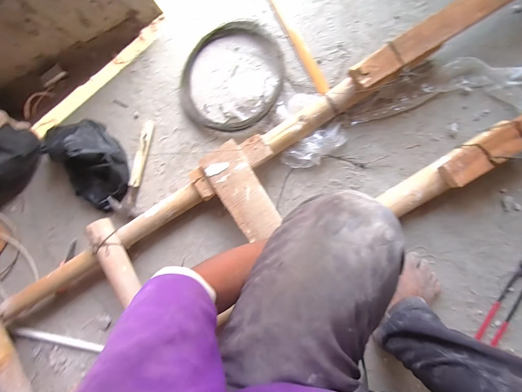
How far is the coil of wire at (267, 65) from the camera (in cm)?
66.9
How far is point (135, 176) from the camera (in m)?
0.710
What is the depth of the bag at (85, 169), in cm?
68.7
